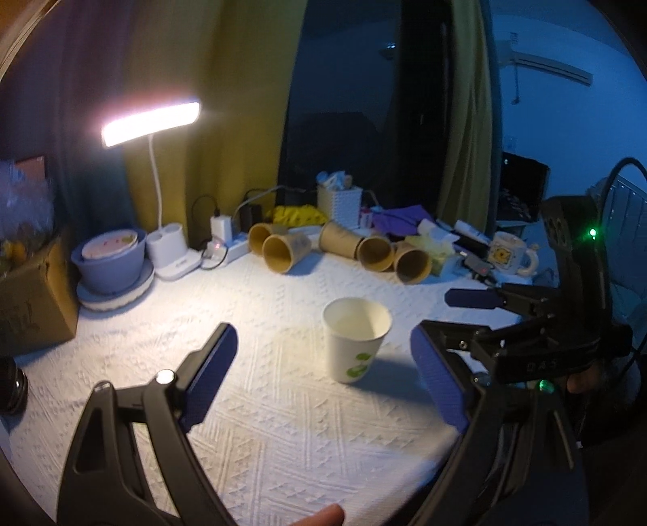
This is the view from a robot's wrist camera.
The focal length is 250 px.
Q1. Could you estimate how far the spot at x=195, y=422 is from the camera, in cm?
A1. 6.5 centimeters or so.

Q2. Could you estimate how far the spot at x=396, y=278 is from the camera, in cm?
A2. 48.2 centimeters or so.

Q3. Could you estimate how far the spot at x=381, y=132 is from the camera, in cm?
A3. 109.5 centimeters or so.

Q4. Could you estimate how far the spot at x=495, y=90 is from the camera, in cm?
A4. 87.0 centimeters or so.

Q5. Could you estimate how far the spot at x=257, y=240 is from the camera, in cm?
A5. 54.6 centimeters or so.

